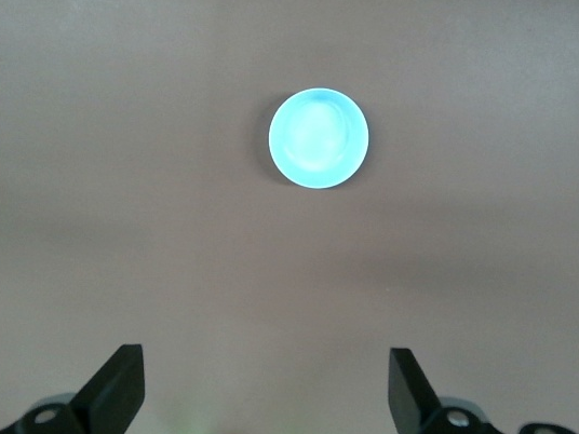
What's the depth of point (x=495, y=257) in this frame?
58.9 centimeters
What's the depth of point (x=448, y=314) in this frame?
61.5 centimeters
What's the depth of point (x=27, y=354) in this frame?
62.3 centimeters
